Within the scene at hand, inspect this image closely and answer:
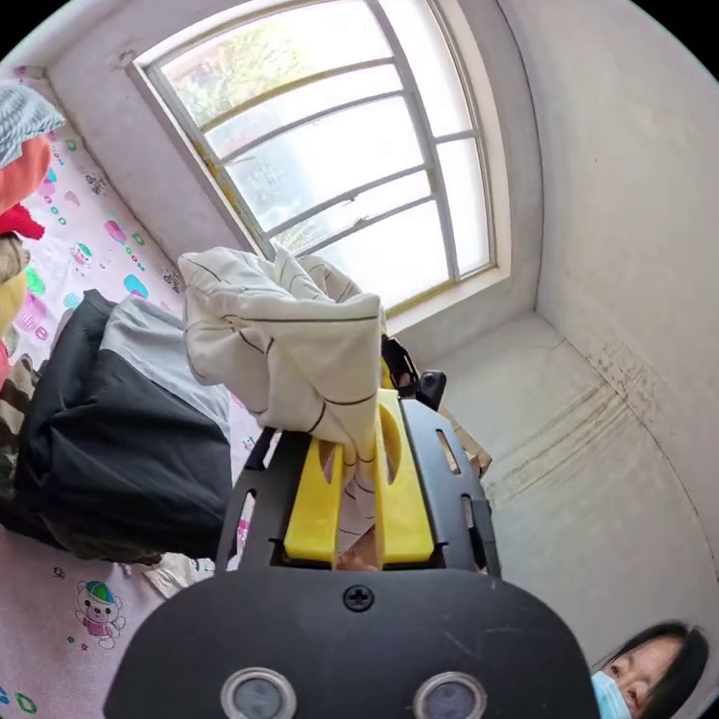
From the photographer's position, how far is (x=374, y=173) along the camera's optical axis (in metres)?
1.538

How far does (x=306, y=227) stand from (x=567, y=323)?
7.954 feet

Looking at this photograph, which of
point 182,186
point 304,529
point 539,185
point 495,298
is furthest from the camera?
point 495,298

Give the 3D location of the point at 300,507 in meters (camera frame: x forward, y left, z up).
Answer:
(0.067, 0.016, -0.041)

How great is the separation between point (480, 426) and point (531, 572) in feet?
3.890

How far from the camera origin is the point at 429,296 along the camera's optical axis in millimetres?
2280

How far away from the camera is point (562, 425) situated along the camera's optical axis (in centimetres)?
177.6

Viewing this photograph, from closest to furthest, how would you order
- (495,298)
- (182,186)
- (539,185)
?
(182,186), (539,185), (495,298)

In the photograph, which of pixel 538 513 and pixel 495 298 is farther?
pixel 495 298

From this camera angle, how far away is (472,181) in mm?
1742

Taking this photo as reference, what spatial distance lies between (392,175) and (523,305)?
5.999 feet

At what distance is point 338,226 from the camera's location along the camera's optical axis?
171.3cm

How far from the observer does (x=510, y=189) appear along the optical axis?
158.6 cm

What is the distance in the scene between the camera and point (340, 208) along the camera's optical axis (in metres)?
1.635

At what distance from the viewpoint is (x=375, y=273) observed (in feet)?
6.727

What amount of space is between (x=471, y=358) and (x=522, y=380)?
0.520 metres

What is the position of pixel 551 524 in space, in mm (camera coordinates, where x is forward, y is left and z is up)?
(1370, -1371, -1095)

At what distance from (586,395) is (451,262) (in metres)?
1.630

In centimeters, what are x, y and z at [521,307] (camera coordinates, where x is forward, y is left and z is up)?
(248.0, -165.3, 56.9)

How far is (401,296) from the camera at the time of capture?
2.268 metres

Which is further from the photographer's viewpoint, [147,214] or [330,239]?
[330,239]

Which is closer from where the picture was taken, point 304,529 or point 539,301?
point 304,529

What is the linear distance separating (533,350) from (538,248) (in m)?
0.950
